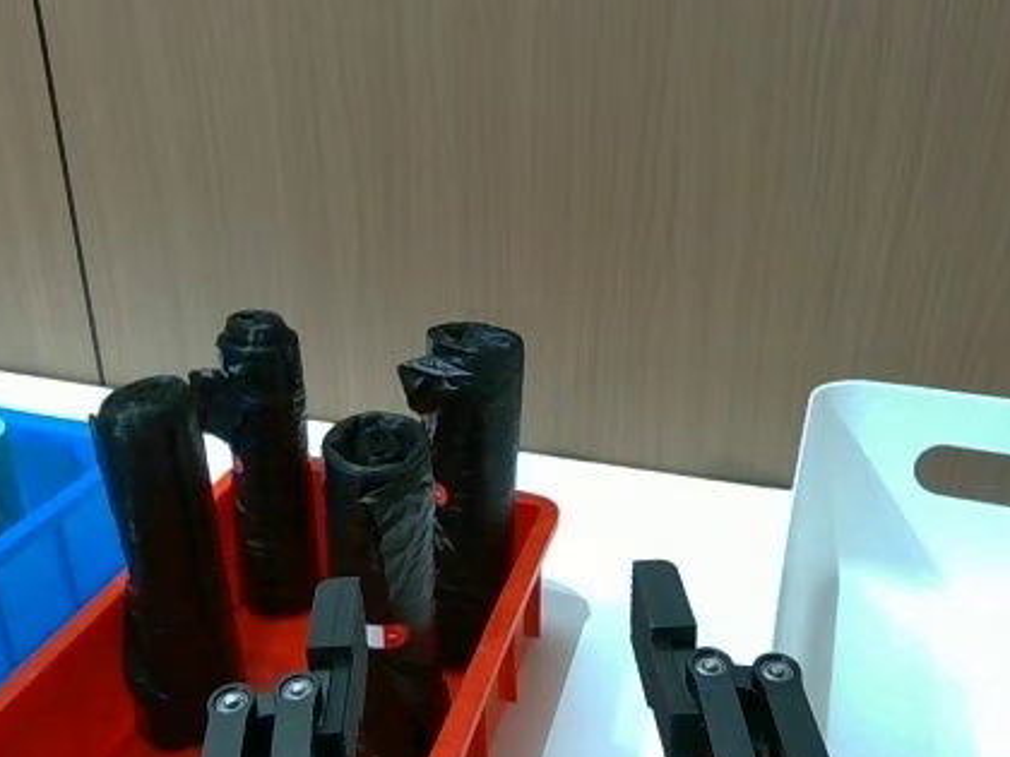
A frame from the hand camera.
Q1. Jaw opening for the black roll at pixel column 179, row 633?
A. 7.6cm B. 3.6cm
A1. B

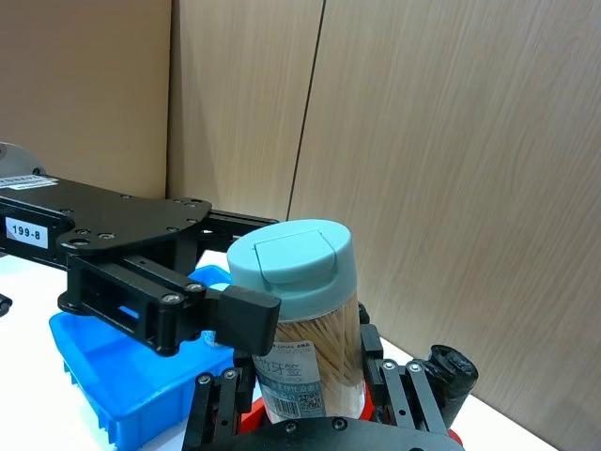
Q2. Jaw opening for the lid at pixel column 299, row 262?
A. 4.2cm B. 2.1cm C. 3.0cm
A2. A

